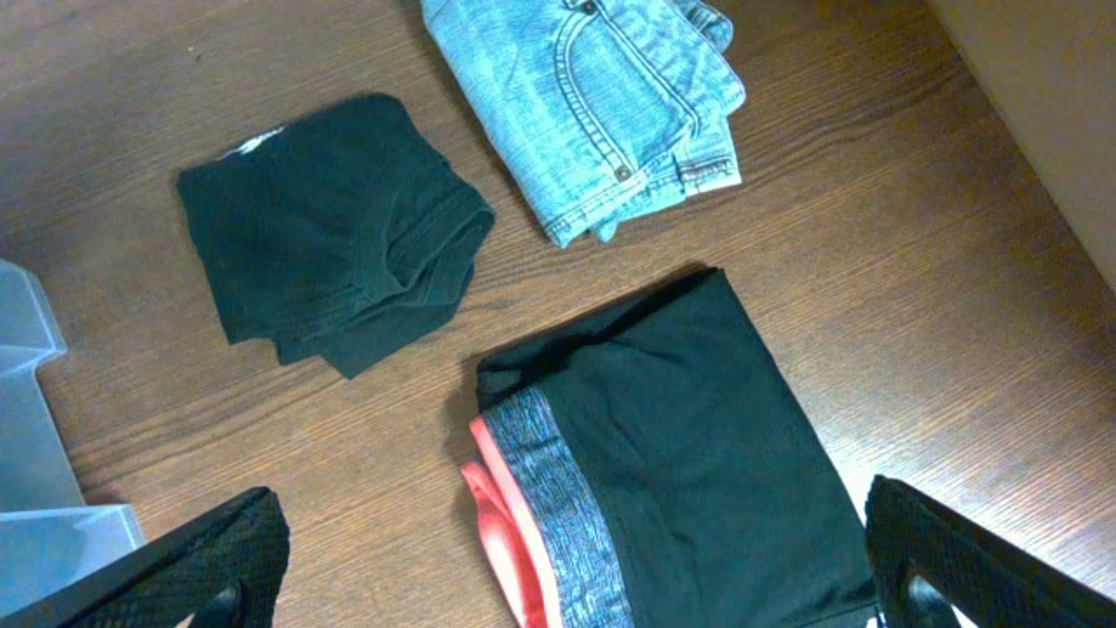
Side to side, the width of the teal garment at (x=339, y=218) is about 0.16 metres.
